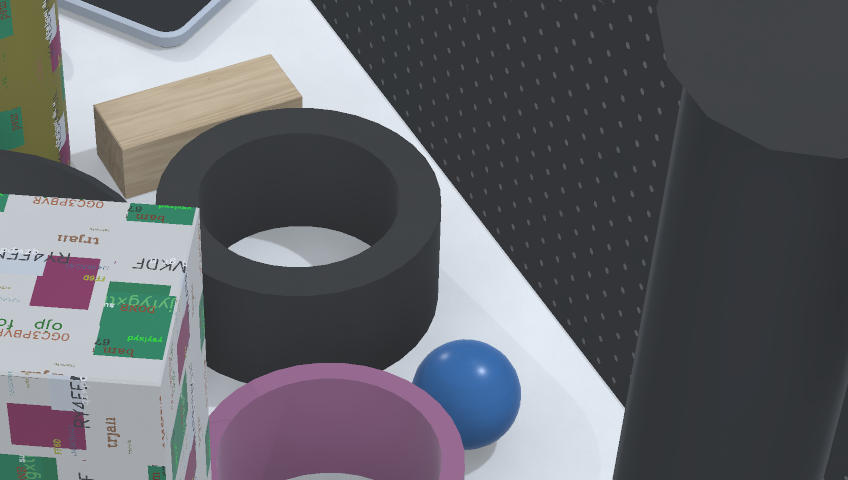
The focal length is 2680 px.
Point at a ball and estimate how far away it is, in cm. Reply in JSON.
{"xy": [472, 389], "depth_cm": 94.6}
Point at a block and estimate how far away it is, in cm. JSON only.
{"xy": [181, 116], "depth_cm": 106.8}
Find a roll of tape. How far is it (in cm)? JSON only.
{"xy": [320, 191], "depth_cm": 104.7}
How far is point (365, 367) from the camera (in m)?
0.935
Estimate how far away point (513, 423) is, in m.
0.983
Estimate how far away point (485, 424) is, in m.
0.949
